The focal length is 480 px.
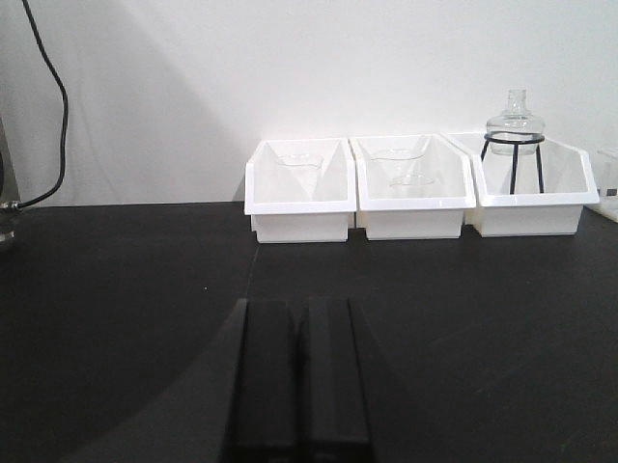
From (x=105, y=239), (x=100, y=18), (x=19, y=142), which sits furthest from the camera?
(x=19, y=142)

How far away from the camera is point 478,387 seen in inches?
14.87

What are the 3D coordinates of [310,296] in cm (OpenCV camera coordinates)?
(1.2, 9.5, 52.6)

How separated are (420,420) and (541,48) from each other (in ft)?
2.780

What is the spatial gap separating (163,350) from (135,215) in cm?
42.4

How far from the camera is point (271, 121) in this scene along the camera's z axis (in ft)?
2.718

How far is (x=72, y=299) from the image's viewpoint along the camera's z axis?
55.0cm

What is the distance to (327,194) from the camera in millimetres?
752

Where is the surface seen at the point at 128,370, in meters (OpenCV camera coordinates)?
(-0.148, 0.140, 0.419)

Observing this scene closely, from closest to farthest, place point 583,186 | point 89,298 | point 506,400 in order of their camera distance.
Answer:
point 506,400
point 89,298
point 583,186

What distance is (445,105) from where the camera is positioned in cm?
81.3

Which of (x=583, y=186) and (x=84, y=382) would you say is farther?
(x=583, y=186)

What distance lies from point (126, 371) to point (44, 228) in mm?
466

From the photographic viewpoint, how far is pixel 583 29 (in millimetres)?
766

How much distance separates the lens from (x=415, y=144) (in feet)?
2.648

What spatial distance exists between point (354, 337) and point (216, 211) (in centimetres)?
74.1

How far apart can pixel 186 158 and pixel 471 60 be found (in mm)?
511

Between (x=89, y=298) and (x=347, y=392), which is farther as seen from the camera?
(x=89, y=298)

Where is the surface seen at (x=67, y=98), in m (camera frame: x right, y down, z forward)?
(-0.387, -0.187, 0.801)

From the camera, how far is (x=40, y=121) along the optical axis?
832mm

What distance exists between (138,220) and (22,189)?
25.3 cm

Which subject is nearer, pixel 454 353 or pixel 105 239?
pixel 454 353

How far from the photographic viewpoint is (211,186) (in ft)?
2.871
